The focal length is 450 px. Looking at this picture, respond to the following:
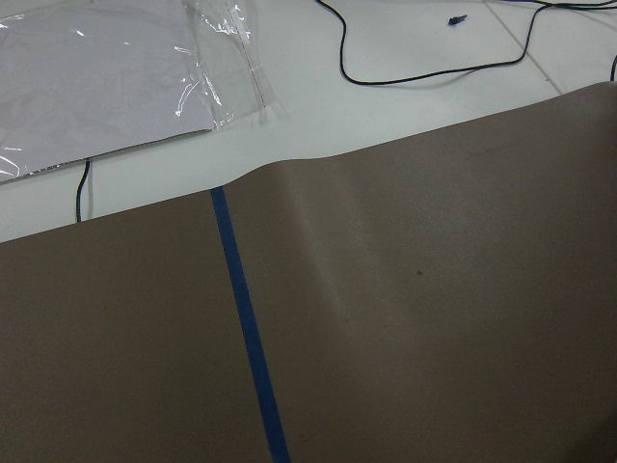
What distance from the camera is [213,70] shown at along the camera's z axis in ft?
1.87

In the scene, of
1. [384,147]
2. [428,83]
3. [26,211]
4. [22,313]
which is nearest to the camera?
[22,313]

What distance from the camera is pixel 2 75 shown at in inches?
22.44

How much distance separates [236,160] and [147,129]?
11.7cm

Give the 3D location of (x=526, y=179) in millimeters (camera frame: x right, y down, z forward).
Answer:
(168, -42, 345)

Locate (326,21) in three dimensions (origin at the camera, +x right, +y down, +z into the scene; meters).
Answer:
(0.024, -0.291, 0.614)

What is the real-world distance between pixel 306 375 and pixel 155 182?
301 mm

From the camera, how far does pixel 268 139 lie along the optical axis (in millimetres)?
511

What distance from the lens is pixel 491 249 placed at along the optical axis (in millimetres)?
317

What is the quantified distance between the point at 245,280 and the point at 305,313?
1.89 inches

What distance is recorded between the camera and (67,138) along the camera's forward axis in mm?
517

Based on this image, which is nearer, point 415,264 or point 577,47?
point 415,264

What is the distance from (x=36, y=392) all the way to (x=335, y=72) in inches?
18.13

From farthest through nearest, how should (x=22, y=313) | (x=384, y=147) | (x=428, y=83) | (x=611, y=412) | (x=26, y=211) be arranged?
(x=428, y=83) > (x=26, y=211) > (x=384, y=147) > (x=22, y=313) > (x=611, y=412)

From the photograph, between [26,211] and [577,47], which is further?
[577,47]

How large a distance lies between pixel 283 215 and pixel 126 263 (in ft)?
0.39

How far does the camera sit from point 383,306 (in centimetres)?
29.8

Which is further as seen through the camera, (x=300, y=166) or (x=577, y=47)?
(x=577, y=47)

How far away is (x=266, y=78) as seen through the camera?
56.1 cm

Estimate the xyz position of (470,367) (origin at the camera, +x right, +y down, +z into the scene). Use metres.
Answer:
(0.100, 0.082, 0.276)

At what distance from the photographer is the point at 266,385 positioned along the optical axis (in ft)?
0.90

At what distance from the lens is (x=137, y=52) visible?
58.5cm

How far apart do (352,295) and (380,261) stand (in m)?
0.03
